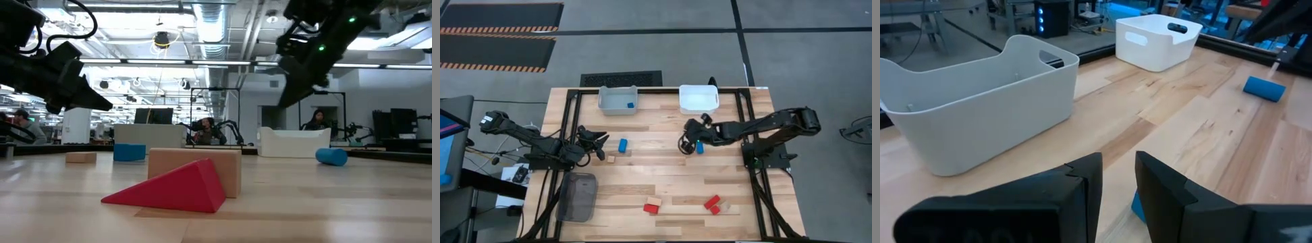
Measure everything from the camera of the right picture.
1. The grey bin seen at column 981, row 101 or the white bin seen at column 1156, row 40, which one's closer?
The grey bin, I think.
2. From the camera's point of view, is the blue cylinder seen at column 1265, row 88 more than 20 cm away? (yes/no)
yes
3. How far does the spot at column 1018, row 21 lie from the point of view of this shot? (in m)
Around 3.288 m.
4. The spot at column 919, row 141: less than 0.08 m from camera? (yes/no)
no
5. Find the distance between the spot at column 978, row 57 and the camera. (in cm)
I'd say 242.9 cm.
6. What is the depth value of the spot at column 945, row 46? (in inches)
Somewhere near 99.1 in.
